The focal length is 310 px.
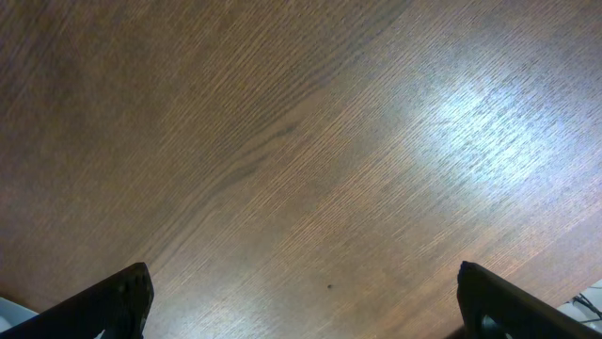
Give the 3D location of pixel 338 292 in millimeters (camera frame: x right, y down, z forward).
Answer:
(42, 131, 322)

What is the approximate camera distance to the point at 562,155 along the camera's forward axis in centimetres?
28.2

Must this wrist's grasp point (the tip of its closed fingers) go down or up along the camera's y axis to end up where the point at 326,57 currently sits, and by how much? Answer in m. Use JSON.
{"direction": "up", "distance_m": 0.119}

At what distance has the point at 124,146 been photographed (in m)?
0.248

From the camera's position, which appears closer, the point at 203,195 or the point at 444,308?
the point at 203,195

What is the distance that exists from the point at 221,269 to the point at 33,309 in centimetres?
19.1

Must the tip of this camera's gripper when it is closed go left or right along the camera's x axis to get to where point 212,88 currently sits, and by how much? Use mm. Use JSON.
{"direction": "left", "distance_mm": 67}

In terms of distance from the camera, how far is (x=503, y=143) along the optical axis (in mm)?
272

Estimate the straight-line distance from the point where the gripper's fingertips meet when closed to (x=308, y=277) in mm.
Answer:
231

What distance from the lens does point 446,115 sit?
0.848ft

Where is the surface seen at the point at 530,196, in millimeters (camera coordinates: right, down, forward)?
(228, 27, 296)

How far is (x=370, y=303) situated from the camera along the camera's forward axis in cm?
33.2

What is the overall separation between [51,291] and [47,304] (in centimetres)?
1.7

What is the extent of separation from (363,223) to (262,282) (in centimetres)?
11.9

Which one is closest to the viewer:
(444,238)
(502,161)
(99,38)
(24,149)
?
(99,38)

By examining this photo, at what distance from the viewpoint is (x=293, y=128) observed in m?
0.253

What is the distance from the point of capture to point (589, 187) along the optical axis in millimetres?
297

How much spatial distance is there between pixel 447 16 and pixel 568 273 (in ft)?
1.049

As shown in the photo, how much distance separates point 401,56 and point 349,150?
0.084 metres

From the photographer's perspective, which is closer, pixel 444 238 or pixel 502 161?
pixel 502 161

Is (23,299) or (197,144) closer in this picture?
(197,144)

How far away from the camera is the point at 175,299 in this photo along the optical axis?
31.0cm

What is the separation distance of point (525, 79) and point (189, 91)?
0.900ft

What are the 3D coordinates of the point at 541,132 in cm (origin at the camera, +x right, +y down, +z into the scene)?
(21.8, -3.2, 27.1)

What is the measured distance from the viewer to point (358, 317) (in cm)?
33.9

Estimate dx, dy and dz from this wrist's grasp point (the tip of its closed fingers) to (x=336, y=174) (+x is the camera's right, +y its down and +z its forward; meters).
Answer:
(0.034, -0.029, 0.176)

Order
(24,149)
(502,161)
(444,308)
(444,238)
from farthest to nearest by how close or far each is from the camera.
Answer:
1. (444,308)
2. (444,238)
3. (502,161)
4. (24,149)
